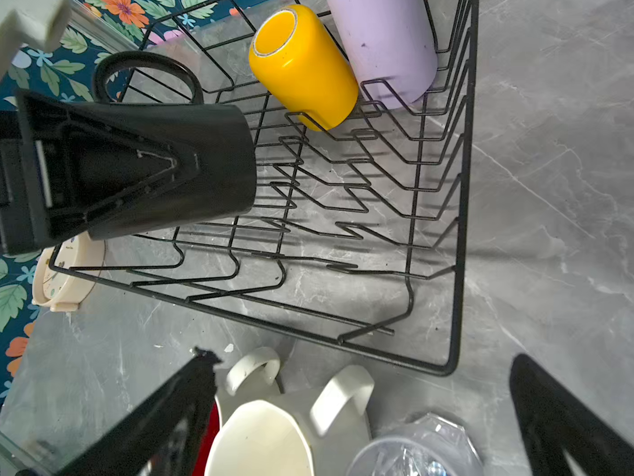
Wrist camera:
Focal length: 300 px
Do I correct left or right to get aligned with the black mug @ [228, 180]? Left.
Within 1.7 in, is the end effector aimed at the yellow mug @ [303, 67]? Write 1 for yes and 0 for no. 0
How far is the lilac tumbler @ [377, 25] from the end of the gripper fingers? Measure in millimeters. Estimated at 232 mm.
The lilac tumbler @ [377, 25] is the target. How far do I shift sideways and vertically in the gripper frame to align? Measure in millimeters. Shift 19 mm to the right and 93 mm up.
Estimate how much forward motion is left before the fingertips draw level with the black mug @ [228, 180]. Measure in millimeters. Still 127 mm.
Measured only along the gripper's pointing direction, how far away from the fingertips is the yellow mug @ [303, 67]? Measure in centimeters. 23.5 cm.
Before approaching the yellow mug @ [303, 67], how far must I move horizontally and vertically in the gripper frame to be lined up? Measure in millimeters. The alignment correction needed for the yellow mug @ [303, 67] in the end effector's frame is 46 mm to the left and 62 mm up.
